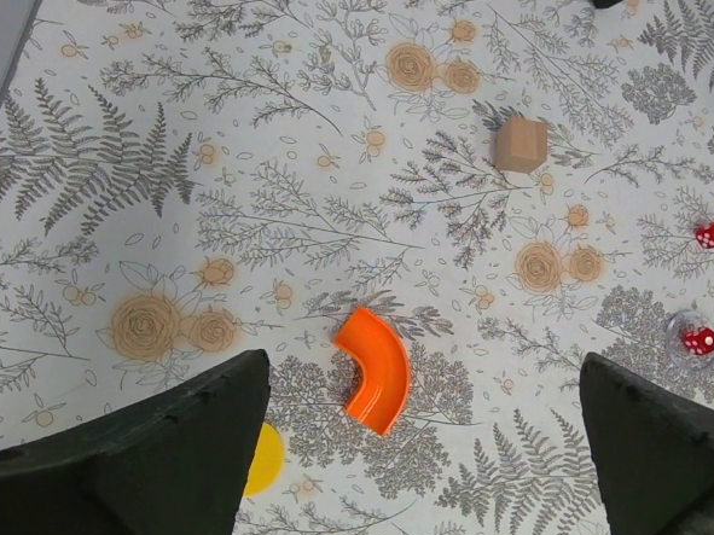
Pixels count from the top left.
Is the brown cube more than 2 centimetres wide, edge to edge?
yes
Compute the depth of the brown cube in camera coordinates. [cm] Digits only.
38.0
